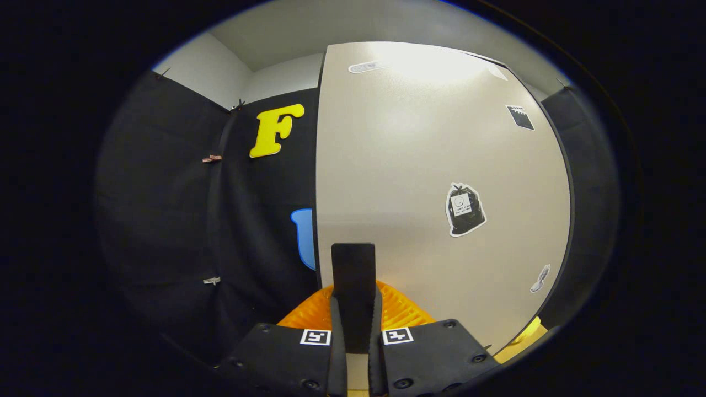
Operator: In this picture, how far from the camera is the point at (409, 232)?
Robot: 5.8 in
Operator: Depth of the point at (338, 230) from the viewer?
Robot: 5.9 in
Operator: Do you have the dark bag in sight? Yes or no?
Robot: Yes
